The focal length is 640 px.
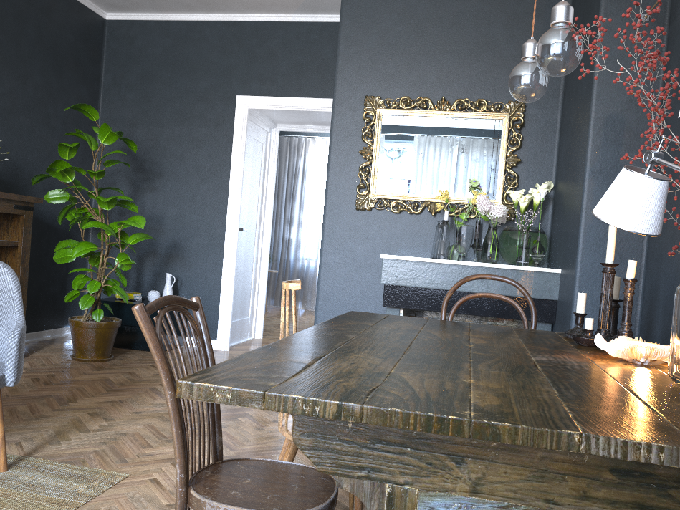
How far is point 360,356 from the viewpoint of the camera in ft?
4.79

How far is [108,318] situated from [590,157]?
12.1 ft

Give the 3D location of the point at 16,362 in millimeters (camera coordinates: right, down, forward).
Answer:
(-1212, 404, 2366)

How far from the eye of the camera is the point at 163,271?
5.82m

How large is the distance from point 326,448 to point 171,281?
4877mm

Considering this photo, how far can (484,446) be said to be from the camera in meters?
1.12

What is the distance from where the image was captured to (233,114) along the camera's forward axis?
5712mm

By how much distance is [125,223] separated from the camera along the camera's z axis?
4.87m

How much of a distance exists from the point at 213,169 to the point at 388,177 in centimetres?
209

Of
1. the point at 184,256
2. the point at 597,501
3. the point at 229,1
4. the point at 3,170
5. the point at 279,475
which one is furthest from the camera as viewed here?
the point at 184,256

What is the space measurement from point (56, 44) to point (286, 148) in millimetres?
5288

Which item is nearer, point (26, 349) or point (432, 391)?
point (432, 391)

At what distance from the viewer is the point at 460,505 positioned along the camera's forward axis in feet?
3.71

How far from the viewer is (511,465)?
1.11 meters

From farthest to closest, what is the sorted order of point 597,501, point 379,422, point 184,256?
point 184,256, point 597,501, point 379,422

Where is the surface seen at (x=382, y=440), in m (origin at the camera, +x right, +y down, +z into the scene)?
(0.08, 0.34, 1.15)

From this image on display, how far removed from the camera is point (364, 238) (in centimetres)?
431

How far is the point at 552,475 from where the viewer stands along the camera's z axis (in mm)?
1096

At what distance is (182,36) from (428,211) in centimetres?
308

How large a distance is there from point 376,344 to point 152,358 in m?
3.74

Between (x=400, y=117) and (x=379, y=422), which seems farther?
(x=400, y=117)

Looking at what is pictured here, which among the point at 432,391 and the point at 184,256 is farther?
the point at 184,256

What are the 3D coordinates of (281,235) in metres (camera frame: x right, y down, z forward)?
(-0.95, -0.32, 10.37)
